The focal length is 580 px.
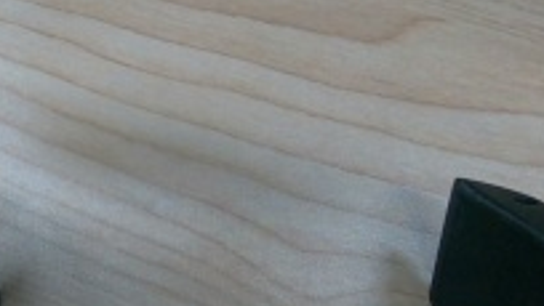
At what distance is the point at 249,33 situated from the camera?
13.7 cm

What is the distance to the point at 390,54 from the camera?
14.0cm

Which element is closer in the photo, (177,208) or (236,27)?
(177,208)

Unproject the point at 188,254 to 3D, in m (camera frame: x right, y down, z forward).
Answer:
(-0.016, 0.019, 0.108)

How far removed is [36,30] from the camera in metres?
0.128

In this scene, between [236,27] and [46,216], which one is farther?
[236,27]

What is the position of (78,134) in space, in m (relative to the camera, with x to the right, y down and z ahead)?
(-0.040, -0.004, 0.117)

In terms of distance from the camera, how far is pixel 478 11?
0.151 m

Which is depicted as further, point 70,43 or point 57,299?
point 70,43

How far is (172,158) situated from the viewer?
0.117 meters

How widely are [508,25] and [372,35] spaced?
0.033 m

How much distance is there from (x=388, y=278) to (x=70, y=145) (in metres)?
0.067

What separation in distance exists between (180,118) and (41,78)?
0.032 meters

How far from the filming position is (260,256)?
0.110 m

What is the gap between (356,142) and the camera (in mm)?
127

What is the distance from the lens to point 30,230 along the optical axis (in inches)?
4.11

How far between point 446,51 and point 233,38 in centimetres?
4.8

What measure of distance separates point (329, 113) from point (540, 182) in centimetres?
4.4

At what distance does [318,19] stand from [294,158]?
3.9 centimetres

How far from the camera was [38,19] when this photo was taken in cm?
13.0

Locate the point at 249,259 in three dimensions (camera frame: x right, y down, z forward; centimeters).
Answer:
(-0.4, 2.0, 10.9)
